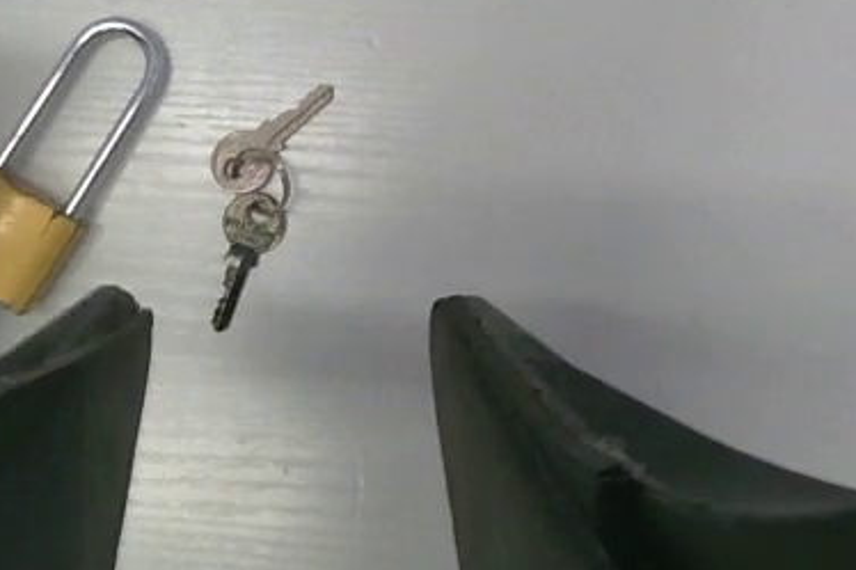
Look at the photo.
**Work out how far left or right the small brass padlock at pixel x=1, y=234 is from the claw.**
Left: 7.0 cm

**Determine whether the key at pixel x=246, y=159 is within 5.3 cm of the end-effector fingertips.**
No

**Would the hand remain short of the small brass padlock following a 8.4 cm forward move along its axis?**
No

